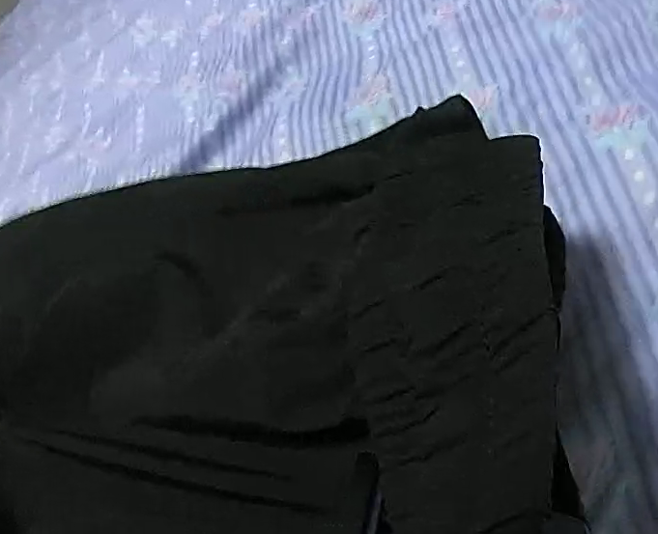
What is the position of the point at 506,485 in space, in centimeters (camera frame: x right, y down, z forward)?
(2.9, 3.7, 9.3)

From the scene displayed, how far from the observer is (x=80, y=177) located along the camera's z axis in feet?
1.36

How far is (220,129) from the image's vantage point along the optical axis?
33.0 centimetres

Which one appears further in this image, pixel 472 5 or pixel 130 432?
pixel 472 5

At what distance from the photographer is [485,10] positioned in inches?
10.46

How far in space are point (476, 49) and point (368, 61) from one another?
0.06 meters

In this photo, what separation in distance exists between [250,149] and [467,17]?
0.416 ft

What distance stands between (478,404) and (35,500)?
0.542ft

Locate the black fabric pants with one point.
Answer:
[258,319]

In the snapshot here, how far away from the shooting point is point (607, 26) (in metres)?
0.22

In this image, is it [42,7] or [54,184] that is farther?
[42,7]

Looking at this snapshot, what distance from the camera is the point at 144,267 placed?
7.94 inches

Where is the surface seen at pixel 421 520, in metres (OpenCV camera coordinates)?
(0.015, 0.043, 0.094)

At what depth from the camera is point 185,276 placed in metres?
0.20

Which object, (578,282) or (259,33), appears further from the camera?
(259,33)

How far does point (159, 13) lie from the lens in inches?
20.57

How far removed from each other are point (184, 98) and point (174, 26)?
138mm

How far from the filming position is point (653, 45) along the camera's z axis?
0.666 feet
